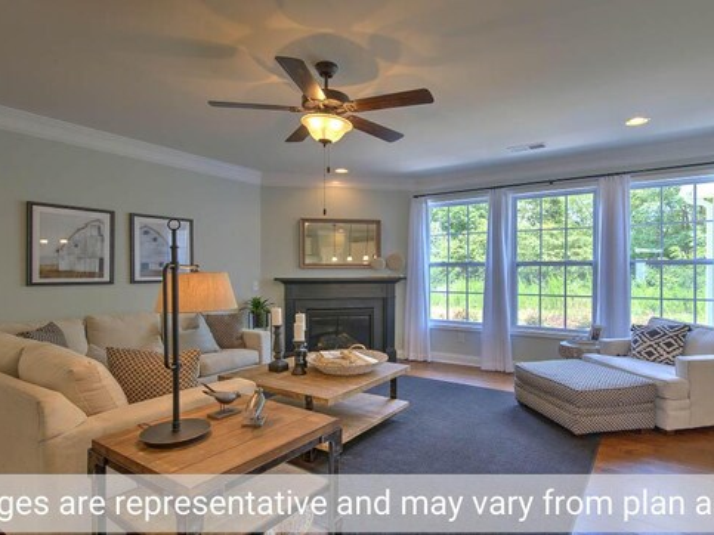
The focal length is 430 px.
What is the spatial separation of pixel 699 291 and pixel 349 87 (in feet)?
13.4

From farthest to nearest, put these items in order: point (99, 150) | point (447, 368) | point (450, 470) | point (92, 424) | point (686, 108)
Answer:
point (447, 368) > point (99, 150) > point (686, 108) > point (450, 470) > point (92, 424)

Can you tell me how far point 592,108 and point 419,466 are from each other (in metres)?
2.98

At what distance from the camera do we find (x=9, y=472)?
1.94 metres

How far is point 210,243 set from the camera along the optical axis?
16.6 feet

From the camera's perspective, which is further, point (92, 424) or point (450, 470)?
point (450, 470)

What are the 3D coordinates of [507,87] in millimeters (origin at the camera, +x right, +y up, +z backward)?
(1054, 1249, -2966)

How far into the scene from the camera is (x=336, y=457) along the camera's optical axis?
1.87 m

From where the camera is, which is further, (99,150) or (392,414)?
(99,150)

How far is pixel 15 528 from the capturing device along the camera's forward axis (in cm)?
195

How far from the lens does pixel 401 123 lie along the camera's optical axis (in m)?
3.73

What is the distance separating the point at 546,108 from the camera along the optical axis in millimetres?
3353

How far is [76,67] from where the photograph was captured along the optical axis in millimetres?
2730

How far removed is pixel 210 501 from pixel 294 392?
3.85 feet

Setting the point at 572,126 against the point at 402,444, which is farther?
the point at 572,126

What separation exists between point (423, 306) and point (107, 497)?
15.2 ft

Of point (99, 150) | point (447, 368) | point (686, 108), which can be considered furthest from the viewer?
point (447, 368)

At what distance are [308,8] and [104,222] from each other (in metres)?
3.07

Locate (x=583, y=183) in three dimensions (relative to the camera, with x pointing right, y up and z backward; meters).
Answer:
(2.57, 0.95, -4.81)

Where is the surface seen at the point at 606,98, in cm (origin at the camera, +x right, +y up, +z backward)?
(186, 125, -314)

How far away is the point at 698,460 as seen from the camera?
2802 millimetres

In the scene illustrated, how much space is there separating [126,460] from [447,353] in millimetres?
4859

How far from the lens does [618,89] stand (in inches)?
117
